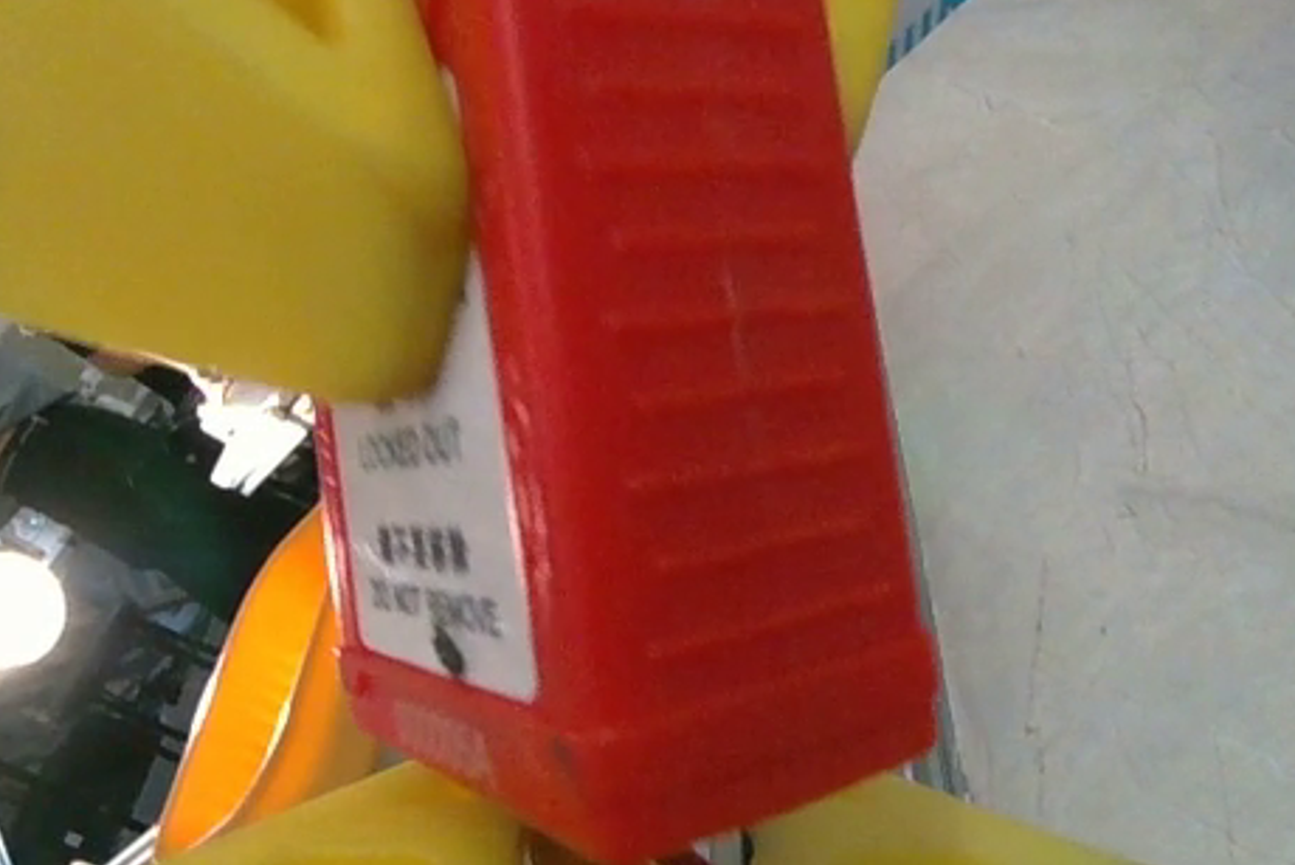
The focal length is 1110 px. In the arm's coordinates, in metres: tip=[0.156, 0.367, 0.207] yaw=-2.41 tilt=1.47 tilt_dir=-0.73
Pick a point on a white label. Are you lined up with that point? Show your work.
White label: pixel (432, 533)
Going straight down, the gripper lands: below the image
Error right in the image ≈ 0.023 m
Error up in the image ≈ -0.013 m (as if seen from straight overhead; perspective puts the point's pixel above the landing spot)
Image right, in the arm's axes = (cos(yaw), sin(yaw)) = (cos(-2.41), sin(-2.41)) = (-0.744, -0.668)
Image up, in the arm's axes = (-sin(yaw), cos(yaw)) = (0.668, -0.744)
Move = error right * image right + error up * image up = 0.023 * (-0.744, -0.668) + (-0.013) * (0.668, -0.744) = (-0.026, -0.006) m
New position = tip + move = (0.156, 0.367) + (-0.026, -0.006) = (0.130, 0.361) m
Distance to move = sqrt((-0.026)^2 + (-0.006)^2) = 0.027 m
Lined up (within 0.02 m)? 0.027 >= 0.02, so no
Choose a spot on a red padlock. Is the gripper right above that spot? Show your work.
Red padlock: pixel (657, 336)
Going straight down, the gripper lands: below the image
Error right in the image ≈ 0.041 m
Error up in the image ≈ -0.015 m (as if seen from straight overhead; perspective puts the point's pixel above the landing spot)
Image right, in the arm's axes = (cos(yaw), sin(yaw)) = (cos(-2.41), sin(-2.41)) = (-0.744, -0.668)
Image up, in the arm's axes = (-sin(yaw), cos(yaw)) = (0.668, -0.744)
Move = error right * image right + error up * image up = 0.041 * (-0.744, -0.668) + (-0.015) * (0.668, -0.744) = (-0.041, -0.016) m
New position = tip + move = (0.156, 0.367) + (-0.041, -0.016) = (0.115, 0.351) m
Distance to move = sqrt((-0.041)^2 + (-0.016)^2) = 0.044 m
Lined up (within 0.02 m)? 0.044 >= 0.02, so no
